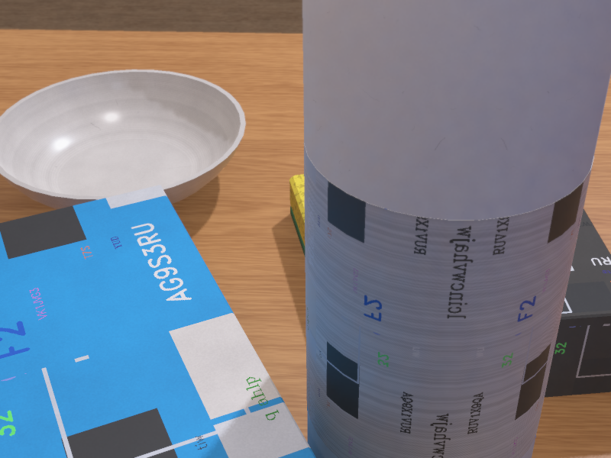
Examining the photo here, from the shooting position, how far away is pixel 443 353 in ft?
0.915

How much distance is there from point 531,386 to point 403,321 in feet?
0.194

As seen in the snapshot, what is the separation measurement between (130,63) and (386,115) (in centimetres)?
46.9

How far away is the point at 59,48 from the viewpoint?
0.695 meters

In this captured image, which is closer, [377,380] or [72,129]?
[377,380]

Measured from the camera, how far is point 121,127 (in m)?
0.582

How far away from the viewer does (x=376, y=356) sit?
28.8 centimetres

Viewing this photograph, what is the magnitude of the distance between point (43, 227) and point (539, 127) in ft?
0.793

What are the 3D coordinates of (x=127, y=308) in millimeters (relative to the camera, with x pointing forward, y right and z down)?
(359, -69, 31)

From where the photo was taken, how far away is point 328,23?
237 millimetres

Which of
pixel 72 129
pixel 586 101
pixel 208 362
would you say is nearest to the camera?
pixel 586 101

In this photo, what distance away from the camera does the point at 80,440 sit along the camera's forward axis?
305 millimetres

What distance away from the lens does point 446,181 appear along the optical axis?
0.242m

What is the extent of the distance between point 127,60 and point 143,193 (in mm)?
282

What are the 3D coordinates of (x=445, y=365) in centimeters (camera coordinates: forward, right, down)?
(28.2, 4.3, 4.2)

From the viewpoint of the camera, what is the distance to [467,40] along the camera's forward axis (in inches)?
8.60

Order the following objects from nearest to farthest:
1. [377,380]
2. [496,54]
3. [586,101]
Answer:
[496,54]
[586,101]
[377,380]

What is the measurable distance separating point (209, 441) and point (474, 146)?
0.137 meters

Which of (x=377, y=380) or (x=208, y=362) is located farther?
(x=208, y=362)

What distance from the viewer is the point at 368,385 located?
0.297 m

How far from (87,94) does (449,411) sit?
370mm

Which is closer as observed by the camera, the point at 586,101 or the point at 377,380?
the point at 586,101

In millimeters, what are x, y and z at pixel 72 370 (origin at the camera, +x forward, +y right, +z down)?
(332, -84, 51)
